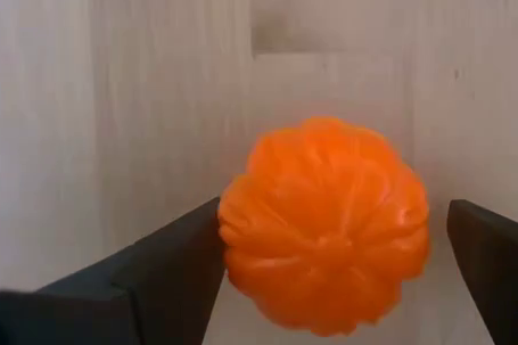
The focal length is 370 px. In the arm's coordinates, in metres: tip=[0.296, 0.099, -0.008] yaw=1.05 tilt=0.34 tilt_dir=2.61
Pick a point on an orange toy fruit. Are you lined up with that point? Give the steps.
Orange toy fruit: pixel (325, 204)
Where the gripper would land: (346, 219)
Offset right in the picture ≈ -0.008 m
Offset up in the picture ≈ 0.009 m
Picture right, in the arm's axes = (cos(yaw), sin(yaw)) = (cos(1.05), sin(1.05)) = (0.498, 0.867)
Picture up, in the arm's axes = (-sin(yaw), cos(yaw)) = (-0.867, 0.498)
Move = offset right × picture right + offset up × picture up = -0.008 × (0.498, 0.867) + 0.009 × (-0.867, 0.498) = (-0.012, -0.002) m
New position = tip + move = (0.296, 0.099) + (-0.012, -0.002) = (0.284, 0.097) m
Distance to move = √((-0.012)² + (-0.002)²) = 0.012 m
Lined up (within 0.02 m)? 0.012 < 0.02, so yes
